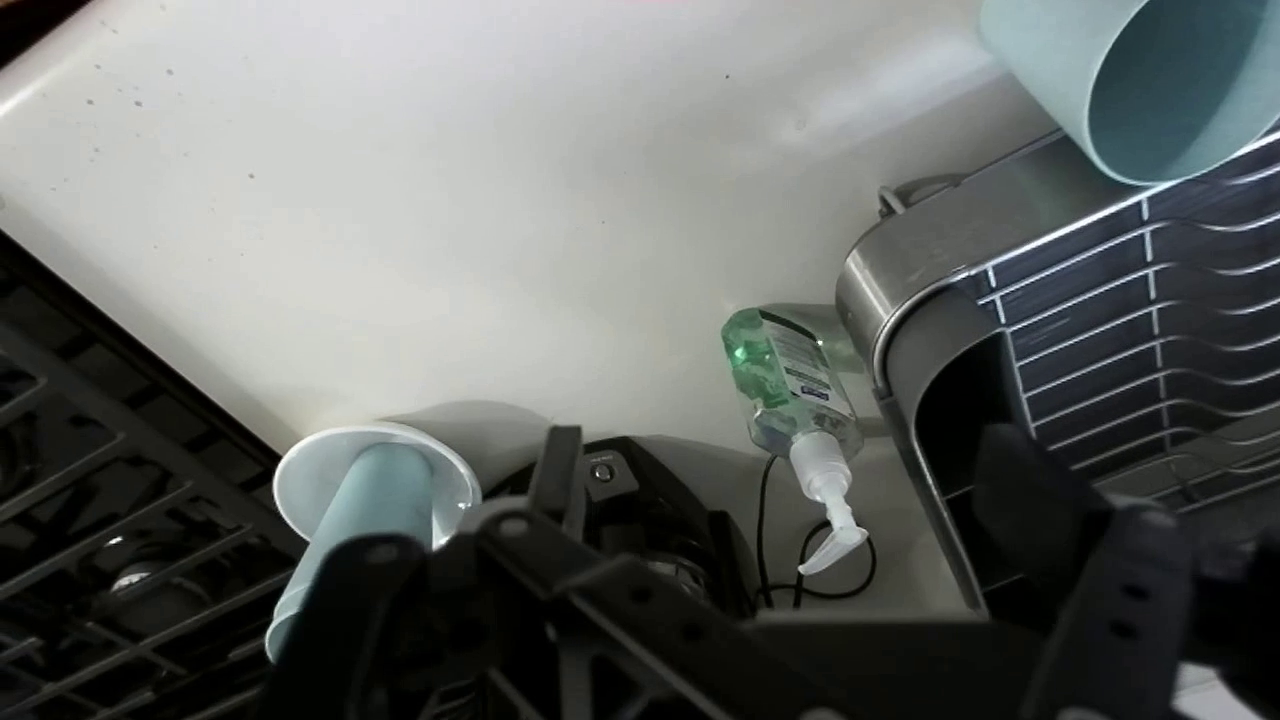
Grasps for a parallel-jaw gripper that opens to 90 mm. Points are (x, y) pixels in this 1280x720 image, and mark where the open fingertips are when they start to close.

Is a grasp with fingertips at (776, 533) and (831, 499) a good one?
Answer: No

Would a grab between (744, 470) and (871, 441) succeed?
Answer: No

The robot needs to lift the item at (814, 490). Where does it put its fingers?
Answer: [[777, 514], [861, 488]]

